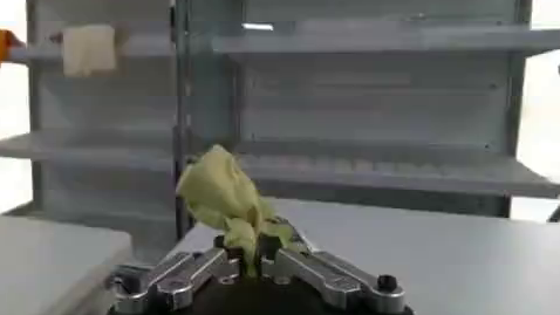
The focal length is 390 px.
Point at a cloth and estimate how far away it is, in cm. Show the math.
Location: (88, 46)
Endpoints: (88, 26), (90, 74)
Size in pixels = sqrt((90 - 88)^2 + (74 - 26)^2) = 48 px
True size ≈ 14.8 cm
Distance = focal length * true size / size in pixels = 390 * 14.8 / 48 = 120.2 cm
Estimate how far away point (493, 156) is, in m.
1.18
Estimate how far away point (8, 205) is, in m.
2.17
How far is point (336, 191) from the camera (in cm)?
137.5
